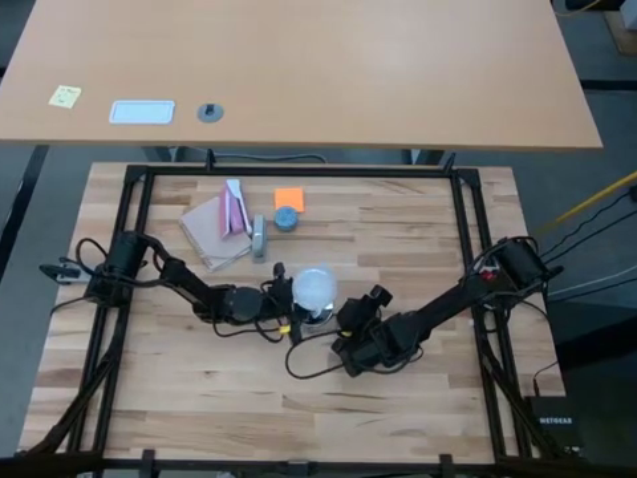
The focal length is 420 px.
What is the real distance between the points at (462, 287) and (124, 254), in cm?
56.4
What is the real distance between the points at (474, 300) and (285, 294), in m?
0.365
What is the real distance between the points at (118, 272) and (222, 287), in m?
0.253
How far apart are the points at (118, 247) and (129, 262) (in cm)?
3.1
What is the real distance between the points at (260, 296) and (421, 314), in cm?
34.1
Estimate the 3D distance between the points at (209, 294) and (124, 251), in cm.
21.3
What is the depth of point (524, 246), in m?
0.686
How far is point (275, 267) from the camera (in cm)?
96.0
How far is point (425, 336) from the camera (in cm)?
80.1
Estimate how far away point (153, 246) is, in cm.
75.9
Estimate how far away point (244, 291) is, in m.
0.843
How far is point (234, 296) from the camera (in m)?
0.838
